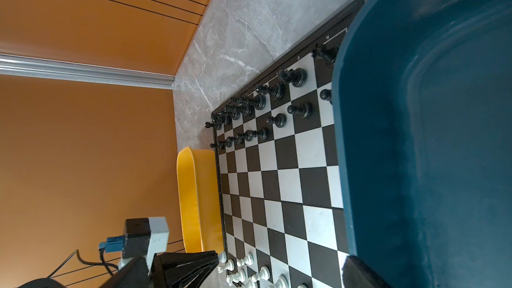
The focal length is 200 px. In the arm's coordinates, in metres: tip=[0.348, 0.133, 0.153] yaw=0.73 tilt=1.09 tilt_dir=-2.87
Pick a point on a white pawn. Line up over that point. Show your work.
White pawn: at (281, 285)
Where the gripper would land: (375, 215)
Offset right in the picture ≈ -0.103 m
Offset up in the picture ≈ -0.115 m
Picture right, in the arm's axes = (cos(yaw), sin(yaw)) = (cos(0.73), sin(0.73)) = (0.745, 0.667)
Picture up, in the arm's axes = (-sin(yaw), cos(yaw)) = (-0.667, 0.745)
Move = offset right · picture right + offset up · picture up = -0.103 · (0.745, 0.667) + (-0.115) · (-0.667, 0.745) = (0.000, -0.154) m
New position = tip + move = (0.348, 0.133) + (0.000, -0.154) = (0.348, -0.021) m
Distance to move = √(0.000² + (-0.154)²) = 0.154 m
Lined up before the move (within 0.02 m)? 0.154 ≥ 0.02, so no
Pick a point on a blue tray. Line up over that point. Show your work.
Blue tray: at (434, 79)
Where the gripper would land: (375, 215)
Offset right in the picture ≈ 0.027 m
Offset up in the picture ≈ 0.092 m
Picture right, in the arm's axes = (cos(yaw), sin(yaw)) = (cos(0.73), sin(0.73)) = (0.745, 0.667)
Picture up, in the arm's axes = (-sin(yaw), cos(yaw)) = (-0.667, 0.745)
Move = offset right · picture right + offset up · picture up = 0.027 · (0.745, 0.667) + 0.092 · (-0.667, 0.745) = (-0.041, 0.087) m
New position = tip + move = (0.348, 0.133) + (-0.041, 0.087) = (0.307, 0.220) m
Distance to move = √((-0.041)² + 0.087²) = 0.096 m
Lined up before the move (within 0.02 m)? 0.096 ≥ 0.02, so no
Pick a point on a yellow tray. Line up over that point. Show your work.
Yellow tray: at (202, 228)
Where the gripper would land: (375, 215)
Offset right in the picture ≈ -0.286 m
Offset up in the picture ≈ -0.105 m
Picture right, in the arm's axes = (cos(yaw), sin(yaw)) = (cos(0.73), sin(0.73)) = (0.745, 0.667)
Picture up, in the arm's axes = (-sin(yaw), cos(yaw)) = (-0.667, 0.745)
Move = offset right · picture right + offset up · picture up = -0.286 · (0.745, 0.667) + (-0.105) · (-0.667, 0.745) = (-0.143, -0.269) m
New position = tip + move = (0.348, 0.133) + (-0.143, -0.269) = (0.205, -0.136) m
Distance to move = √((-0.143)² + (-0.269)²) = 0.305 m
Lined up before the move (within 0.02 m)? 0.305 ≥ 0.02, so no
